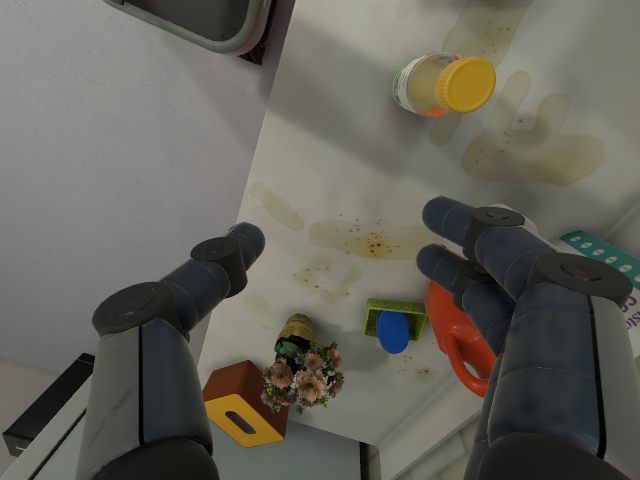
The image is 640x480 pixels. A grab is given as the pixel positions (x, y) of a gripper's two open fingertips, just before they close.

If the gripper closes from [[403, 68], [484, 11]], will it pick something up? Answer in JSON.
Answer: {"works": false, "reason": "slips"}

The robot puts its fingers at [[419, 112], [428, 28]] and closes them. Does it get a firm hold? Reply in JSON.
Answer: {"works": false, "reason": "slips"}

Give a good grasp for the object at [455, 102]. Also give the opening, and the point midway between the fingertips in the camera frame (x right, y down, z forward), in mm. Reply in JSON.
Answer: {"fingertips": [[446, 124], [464, 43]], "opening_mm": 59, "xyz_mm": [112, -127, 230]}

